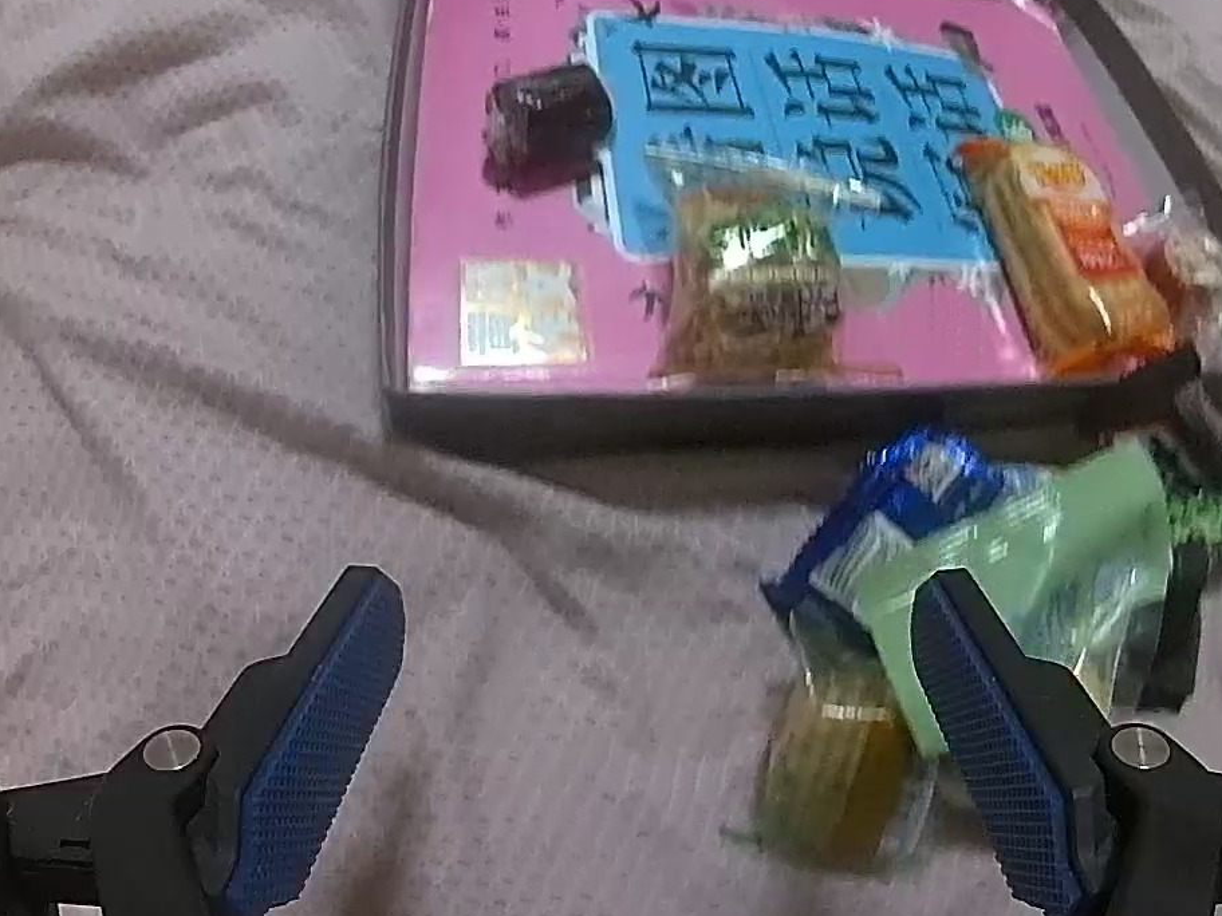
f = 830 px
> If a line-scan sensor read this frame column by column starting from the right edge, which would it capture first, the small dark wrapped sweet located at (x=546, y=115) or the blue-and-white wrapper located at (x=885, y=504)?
the blue-and-white wrapper
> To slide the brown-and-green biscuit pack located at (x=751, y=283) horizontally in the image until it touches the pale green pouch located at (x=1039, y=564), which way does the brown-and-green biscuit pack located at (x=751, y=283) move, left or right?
right
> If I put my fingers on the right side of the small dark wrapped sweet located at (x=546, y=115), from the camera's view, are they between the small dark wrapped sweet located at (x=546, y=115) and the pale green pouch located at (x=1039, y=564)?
yes
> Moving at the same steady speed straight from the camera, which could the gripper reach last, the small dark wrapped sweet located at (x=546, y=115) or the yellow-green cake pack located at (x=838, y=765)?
the small dark wrapped sweet
